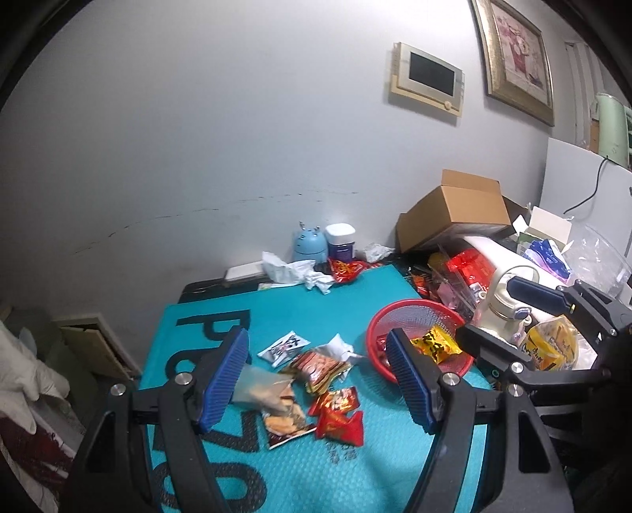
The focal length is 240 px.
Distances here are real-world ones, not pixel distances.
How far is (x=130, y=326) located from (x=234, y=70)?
85.9 cm

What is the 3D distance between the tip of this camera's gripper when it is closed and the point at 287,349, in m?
0.270

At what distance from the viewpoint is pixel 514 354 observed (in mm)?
84

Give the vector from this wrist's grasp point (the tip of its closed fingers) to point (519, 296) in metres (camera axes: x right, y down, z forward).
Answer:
(0.154, -0.012, 0.003)

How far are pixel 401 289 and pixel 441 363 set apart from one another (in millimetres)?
213

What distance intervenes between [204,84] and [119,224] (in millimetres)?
427

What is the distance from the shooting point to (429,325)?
404 mm

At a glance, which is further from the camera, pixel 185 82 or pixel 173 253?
pixel 173 253

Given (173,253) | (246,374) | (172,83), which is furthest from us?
(173,253)

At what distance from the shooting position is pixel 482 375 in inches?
12.14

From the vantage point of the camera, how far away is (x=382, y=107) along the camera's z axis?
48.7 cm

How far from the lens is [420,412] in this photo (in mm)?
68

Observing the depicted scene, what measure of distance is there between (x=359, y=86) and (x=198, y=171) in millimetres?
432

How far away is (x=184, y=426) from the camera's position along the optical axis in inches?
2.02

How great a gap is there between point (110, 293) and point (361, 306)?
0.783 metres

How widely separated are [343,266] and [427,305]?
8.98 inches

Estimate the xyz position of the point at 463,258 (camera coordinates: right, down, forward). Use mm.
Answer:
(341, -20, 481)

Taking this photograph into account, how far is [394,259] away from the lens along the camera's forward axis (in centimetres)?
65.6

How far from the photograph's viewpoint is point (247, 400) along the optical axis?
0.297 metres

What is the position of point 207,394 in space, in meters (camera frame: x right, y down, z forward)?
(-0.036, 0.043, 0.067)

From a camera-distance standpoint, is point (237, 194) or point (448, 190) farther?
point (237, 194)

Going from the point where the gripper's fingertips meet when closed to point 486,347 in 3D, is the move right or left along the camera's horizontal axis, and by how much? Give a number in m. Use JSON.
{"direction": "right", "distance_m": 0.095}

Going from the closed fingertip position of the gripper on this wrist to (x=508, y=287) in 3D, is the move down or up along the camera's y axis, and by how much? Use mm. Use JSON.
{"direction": "up", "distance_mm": 19}

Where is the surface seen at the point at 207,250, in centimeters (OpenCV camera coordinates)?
(-28.3, -4.3, 59.7)

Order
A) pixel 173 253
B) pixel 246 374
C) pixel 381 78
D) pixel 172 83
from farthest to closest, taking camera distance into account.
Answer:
pixel 173 253, pixel 381 78, pixel 172 83, pixel 246 374

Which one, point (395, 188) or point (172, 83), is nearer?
point (172, 83)

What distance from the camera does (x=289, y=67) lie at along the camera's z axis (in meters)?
0.404
